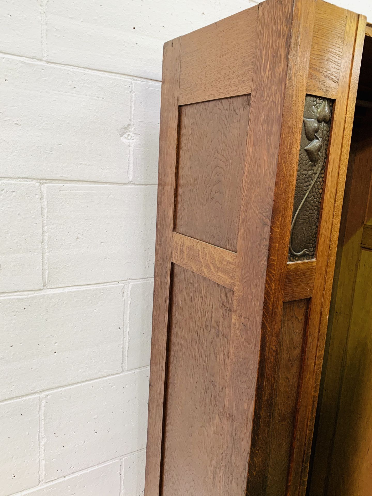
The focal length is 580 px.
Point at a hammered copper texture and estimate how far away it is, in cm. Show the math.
Pixel: (309, 176)
Endpoints: (300, 260), (319, 98)
Apparent size = √((319 − 300)² + (260 − 98)²) = 163 px
Actual size ≈ 29.0 cm
Depth = focal length × actual size ÷ apparent size = 580 × 29.0 ÷ 163 = 103.2 cm
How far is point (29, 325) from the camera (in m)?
1.31
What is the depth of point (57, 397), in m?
1.38
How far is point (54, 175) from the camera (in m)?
1.27
